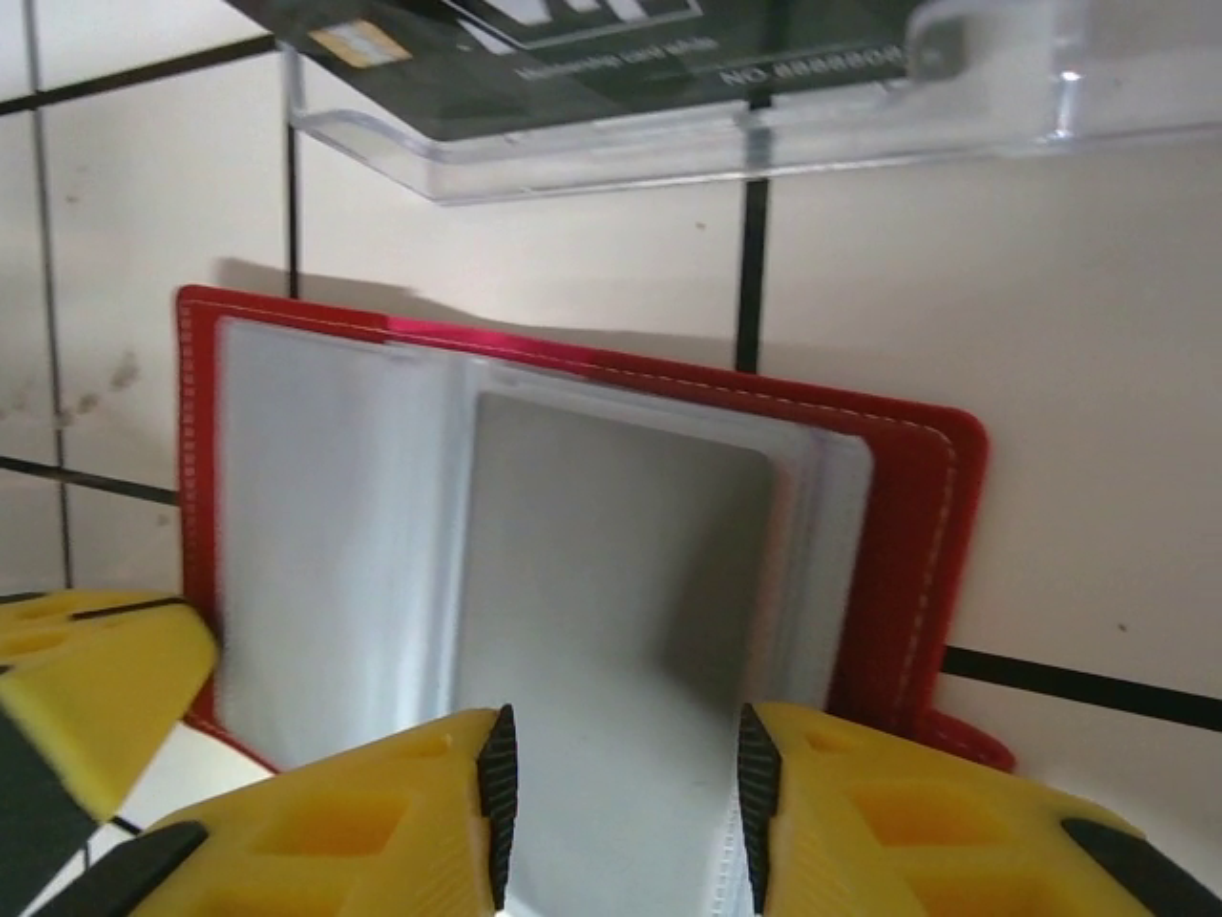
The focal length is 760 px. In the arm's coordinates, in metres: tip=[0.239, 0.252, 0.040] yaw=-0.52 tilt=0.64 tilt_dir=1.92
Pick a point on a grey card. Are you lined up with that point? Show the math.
Grey card: at (611, 574)
Where the gripper would land if lowered vertically: (680, 703)
Error right in the picture ≈ -0.011 m
Error up in the picture ≈ 0.017 m
Picture right, in the arm's axes = (cos(yaw), sin(yaw)) = (cos(-0.52), sin(-0.52)) = (0.868, -0.497)
Picture up, in the arm's axes = (-sin(yaw), cos(yaw)) = (0.497, 0.868)
Move = error right × picture right + error up × picture up = -0.011 × (0.868, -0.497) + 0.017 × (0.497, 0.868) = (-0.001, 0.020) m
New position = tip + move = (0.239, 0.252) + (-0.001, 0.020) = (0.238, 0.272) m
Distance to move = √((-0.001)² + 0.020²) = 0.02002 m
Lined up (within 0.02 m)? 0.02002 ≥ 0.02, so no
